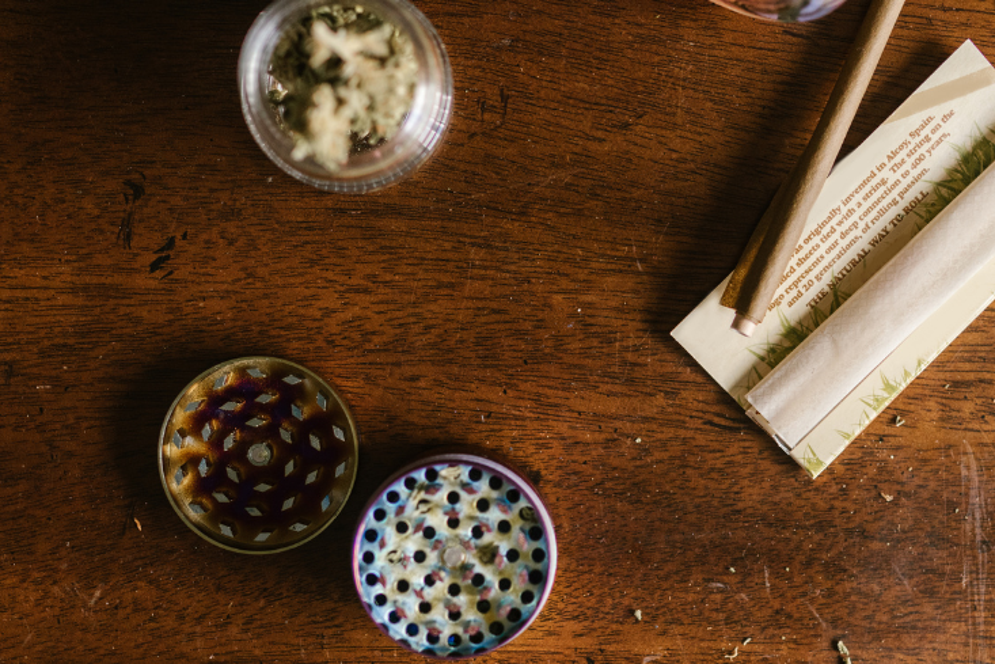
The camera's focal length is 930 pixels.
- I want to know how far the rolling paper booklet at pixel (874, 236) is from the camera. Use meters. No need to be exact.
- 0.25 m.
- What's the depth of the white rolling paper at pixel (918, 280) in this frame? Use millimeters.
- 240 mm.
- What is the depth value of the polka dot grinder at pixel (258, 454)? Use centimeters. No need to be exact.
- 23 cm.
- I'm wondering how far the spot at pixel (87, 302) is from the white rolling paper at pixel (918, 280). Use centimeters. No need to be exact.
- 22 cm.
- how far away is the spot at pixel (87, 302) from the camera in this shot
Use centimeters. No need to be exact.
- 24 cm.
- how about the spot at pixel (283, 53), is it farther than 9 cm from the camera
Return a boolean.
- True
